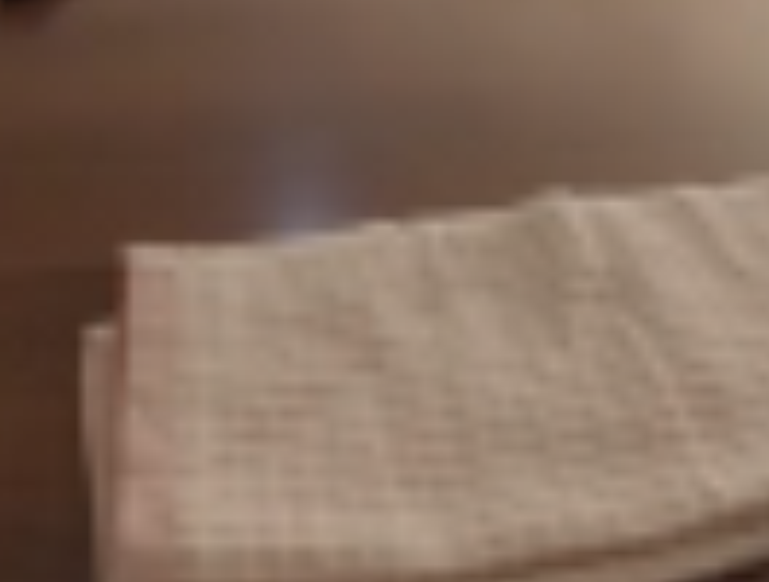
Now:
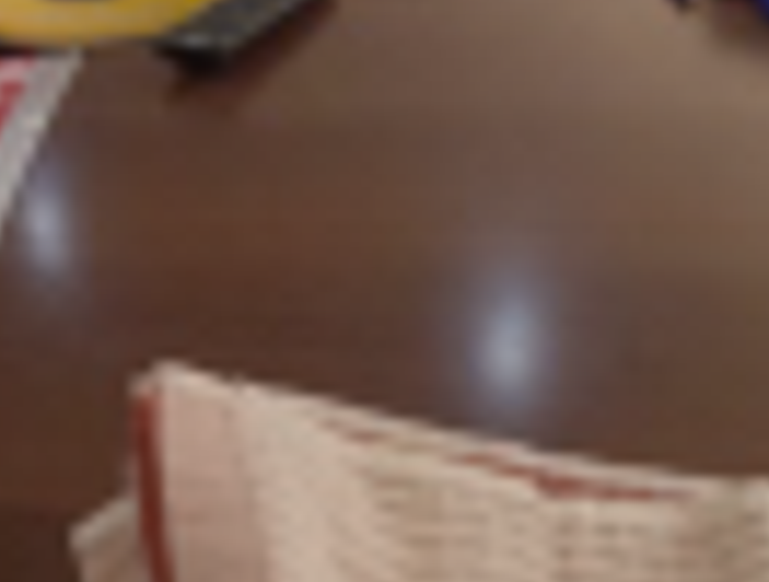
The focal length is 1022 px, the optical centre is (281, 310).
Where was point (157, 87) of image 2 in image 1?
out of view
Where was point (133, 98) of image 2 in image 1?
out of view
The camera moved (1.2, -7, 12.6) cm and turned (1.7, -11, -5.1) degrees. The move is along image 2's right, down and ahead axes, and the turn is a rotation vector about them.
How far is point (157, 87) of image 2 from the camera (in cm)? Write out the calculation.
Same point in image 1: out of view, so can't triangulate
Estimated depth ~ 55.5 cm
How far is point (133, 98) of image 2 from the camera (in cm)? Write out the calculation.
Same point in image 1: out of view, so can't triangulate
Estimated depth ~ 54.5 cm
